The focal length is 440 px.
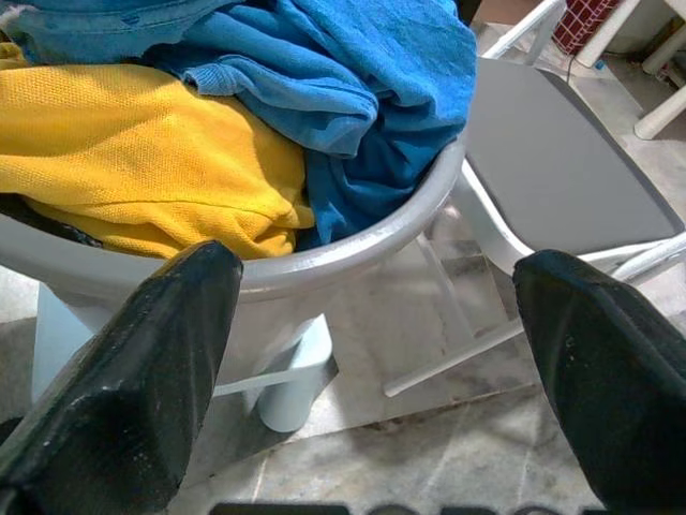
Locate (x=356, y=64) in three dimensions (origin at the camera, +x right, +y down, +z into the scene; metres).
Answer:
(0.007, -0.099, 0.228)

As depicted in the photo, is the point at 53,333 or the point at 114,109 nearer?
the point at 114,109

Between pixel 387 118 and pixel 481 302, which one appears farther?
pixel 481 302

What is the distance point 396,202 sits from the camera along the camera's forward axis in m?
0.266

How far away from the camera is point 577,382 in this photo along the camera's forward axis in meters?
0.078

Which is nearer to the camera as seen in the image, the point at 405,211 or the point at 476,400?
the point at 405,211

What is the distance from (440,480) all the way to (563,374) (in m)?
0.788

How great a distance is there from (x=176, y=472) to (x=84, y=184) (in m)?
0.134

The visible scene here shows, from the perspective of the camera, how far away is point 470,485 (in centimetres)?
77.1

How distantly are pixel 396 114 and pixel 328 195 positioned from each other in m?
0.061

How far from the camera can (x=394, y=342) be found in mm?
875

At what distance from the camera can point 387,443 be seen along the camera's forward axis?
0.773 meters

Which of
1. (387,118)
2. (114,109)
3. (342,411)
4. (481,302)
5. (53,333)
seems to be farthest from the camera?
(481,302)

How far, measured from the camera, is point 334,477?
723 millimetres

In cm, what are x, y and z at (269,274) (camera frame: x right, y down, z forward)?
(-3.0, 0.9, 17.7)

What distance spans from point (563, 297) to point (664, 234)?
67.6 cm

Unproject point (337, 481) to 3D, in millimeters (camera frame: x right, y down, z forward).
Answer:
(-11, 379, 721)

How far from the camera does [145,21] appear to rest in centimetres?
18.6

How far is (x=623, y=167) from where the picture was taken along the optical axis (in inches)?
26.77

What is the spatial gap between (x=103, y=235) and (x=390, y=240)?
126 millimetres

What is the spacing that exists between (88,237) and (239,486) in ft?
2.083

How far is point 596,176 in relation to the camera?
2.072 ft

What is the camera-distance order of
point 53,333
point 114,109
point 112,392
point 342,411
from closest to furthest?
1. point 112,392
2. point 114,109
3. point 53,333
4. point 342,411
